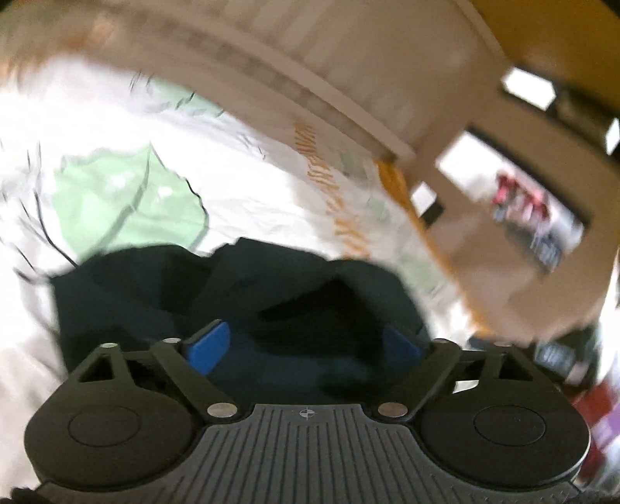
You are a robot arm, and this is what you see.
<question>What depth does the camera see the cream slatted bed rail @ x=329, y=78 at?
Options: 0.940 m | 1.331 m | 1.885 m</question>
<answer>0.940 m</answer>
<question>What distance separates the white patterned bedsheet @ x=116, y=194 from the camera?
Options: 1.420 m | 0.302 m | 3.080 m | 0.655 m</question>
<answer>0.302 m</answer>
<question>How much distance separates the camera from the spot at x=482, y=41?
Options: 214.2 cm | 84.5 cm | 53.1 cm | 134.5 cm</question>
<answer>84.5 cm</answer>
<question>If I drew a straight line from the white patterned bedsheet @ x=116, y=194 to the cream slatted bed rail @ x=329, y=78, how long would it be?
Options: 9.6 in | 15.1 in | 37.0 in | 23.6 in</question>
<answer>37.0 in</answer>
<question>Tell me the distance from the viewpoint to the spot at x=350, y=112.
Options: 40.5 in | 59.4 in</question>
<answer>40.5 in</answer>
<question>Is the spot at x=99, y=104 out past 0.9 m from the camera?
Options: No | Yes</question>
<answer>No</answer>
